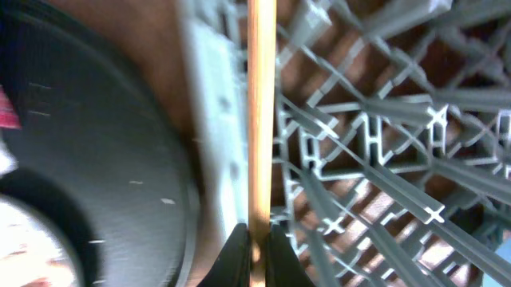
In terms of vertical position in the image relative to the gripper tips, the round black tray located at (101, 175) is further up.
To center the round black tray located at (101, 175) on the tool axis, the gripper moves 13.8 centimeters left and 5.3 centimeters down.
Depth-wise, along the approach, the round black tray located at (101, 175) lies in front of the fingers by 12.6 centimeters.
